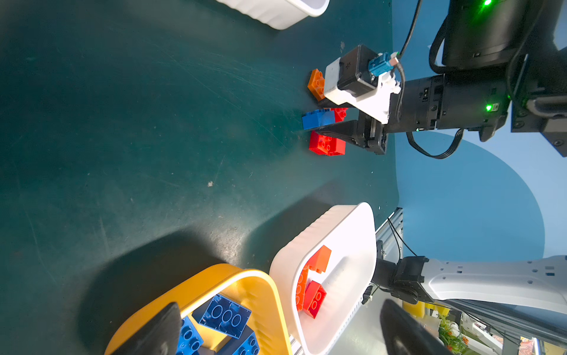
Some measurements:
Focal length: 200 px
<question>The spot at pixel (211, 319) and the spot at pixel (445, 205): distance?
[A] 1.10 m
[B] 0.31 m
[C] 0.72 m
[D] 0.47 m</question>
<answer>C</answer>
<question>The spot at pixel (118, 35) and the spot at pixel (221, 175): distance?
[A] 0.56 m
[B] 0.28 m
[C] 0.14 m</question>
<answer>C</answer>
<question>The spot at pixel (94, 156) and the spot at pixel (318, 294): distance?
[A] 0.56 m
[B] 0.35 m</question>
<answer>B</answer>
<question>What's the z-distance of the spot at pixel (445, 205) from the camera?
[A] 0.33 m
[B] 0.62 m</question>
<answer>B</answer>
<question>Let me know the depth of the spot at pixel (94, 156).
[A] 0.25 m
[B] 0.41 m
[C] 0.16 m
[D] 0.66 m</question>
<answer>C</answer>
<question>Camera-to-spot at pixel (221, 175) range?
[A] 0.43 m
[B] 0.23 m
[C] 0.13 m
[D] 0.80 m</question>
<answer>B</answer>
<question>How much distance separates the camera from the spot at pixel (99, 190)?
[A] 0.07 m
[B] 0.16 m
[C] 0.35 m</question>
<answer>B</answer>
